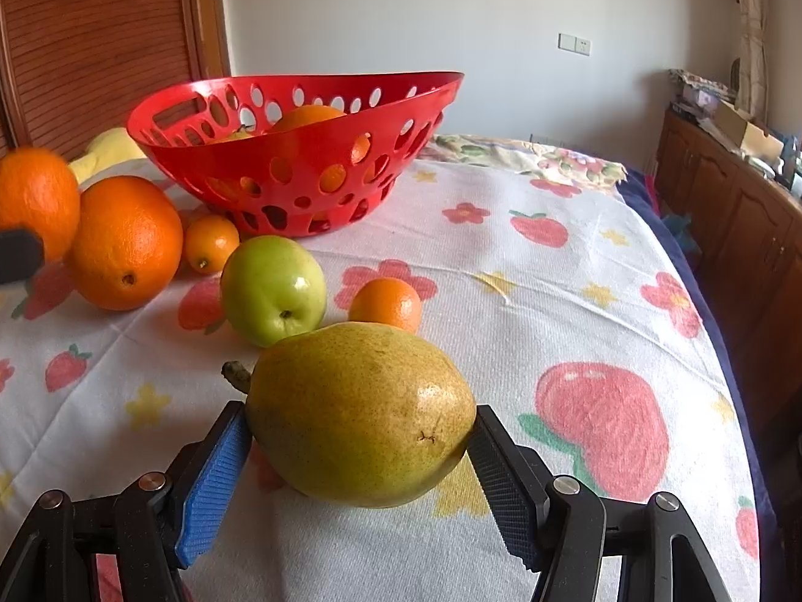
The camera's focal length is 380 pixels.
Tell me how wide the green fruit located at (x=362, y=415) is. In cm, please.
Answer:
I'd say 6.1cm.
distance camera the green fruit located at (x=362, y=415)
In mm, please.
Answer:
I'd say 92mm.
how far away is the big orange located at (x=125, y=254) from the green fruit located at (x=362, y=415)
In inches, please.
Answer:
It's about 5.8in.
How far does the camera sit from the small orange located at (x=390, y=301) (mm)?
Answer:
That's 161mm.
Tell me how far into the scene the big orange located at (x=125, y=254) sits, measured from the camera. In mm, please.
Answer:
About 161mm from the camera.
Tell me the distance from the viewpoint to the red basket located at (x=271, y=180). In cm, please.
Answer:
Close to 18.5cm.
